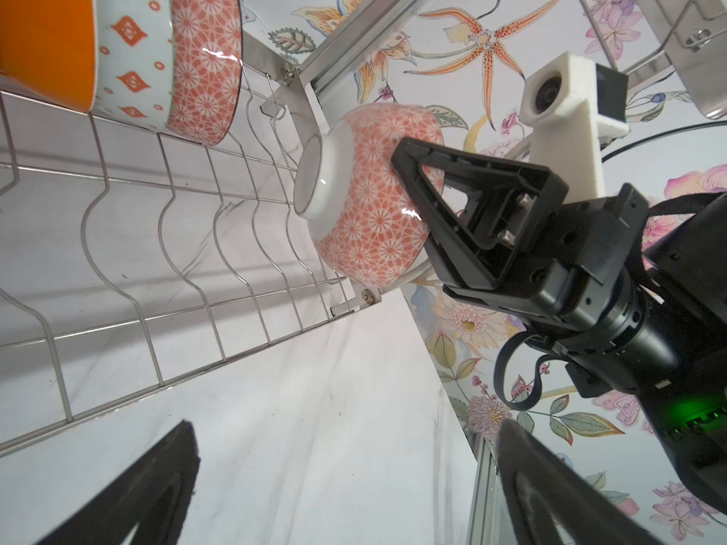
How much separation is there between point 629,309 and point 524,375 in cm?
45.5

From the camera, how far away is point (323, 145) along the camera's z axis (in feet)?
0.568

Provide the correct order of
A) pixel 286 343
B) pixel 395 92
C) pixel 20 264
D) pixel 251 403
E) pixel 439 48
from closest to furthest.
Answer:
pixel 20 264
pixel 251 403
pixel 286 343
pixel 439 48
pixel 395 92

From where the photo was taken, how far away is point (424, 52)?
0.529 metres

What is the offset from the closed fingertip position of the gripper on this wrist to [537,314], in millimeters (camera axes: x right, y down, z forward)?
(87, -30, 54)

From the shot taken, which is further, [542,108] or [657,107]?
[657,107]

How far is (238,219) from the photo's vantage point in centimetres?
29.4

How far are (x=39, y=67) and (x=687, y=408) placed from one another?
36.6 centimetres

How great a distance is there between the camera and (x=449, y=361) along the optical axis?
629mm

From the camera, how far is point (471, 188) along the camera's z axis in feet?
0.585

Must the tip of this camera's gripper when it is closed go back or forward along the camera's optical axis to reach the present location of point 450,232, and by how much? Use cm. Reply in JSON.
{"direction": "forward", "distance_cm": 6.0}

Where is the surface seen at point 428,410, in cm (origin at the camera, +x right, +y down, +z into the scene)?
(9.8, 19.8, 48.3)

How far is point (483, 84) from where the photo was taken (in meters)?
0.504

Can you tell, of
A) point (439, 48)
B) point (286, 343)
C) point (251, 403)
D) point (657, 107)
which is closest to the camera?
point (251, 403)

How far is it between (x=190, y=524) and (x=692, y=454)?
0.937ft

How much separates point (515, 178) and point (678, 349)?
0.442 ft

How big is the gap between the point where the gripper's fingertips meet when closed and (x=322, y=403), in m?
0.227

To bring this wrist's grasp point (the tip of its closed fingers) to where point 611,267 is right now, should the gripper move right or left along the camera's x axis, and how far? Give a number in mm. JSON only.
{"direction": "right", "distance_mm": 112}

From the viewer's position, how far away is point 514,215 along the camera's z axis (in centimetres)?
16.3

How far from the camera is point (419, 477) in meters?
0.401

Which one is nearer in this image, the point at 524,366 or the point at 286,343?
the point at 286,343

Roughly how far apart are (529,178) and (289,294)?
23.3 cm

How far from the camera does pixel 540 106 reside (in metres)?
0.188

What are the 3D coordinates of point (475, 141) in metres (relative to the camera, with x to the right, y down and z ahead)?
(0.189, -0.210, 0.526)

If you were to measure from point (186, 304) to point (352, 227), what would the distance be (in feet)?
0.491

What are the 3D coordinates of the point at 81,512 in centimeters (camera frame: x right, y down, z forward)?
(-5.8, 4.6, 6.0)

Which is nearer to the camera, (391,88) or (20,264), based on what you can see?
(20,264)
